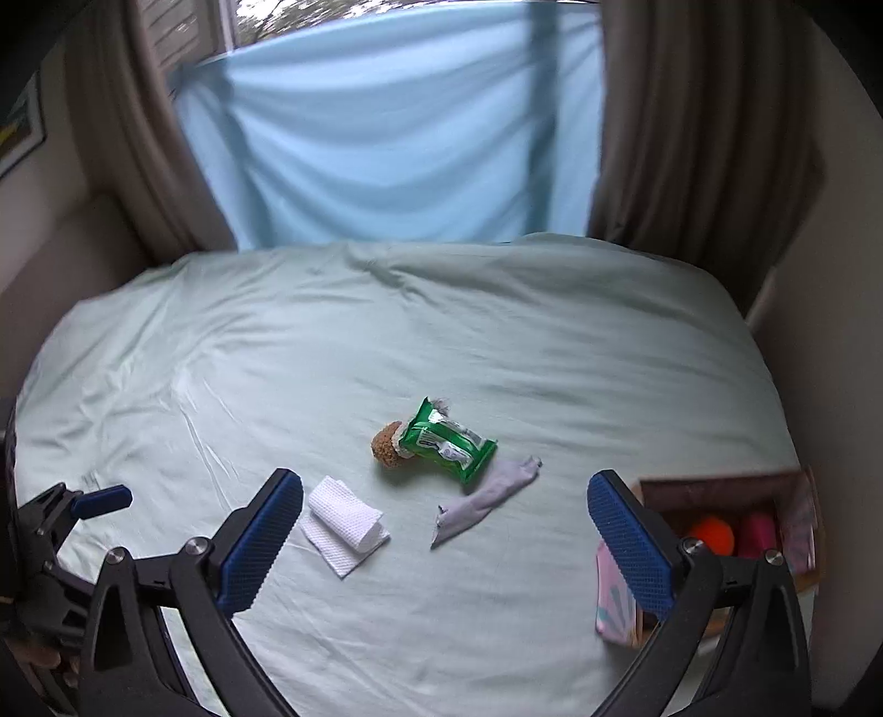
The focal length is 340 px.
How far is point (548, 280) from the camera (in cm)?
52.6
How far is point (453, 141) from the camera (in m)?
0.644
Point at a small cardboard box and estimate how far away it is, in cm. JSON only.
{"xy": [685, 499], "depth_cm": 26.1}
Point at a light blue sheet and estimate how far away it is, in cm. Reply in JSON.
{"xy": [448, 120], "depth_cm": 60.4}
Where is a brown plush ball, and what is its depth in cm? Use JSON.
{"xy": [381, 444], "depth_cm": 36.3}
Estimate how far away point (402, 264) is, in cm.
57.8
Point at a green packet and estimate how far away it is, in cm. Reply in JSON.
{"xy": [434, 437], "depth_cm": 35.7}
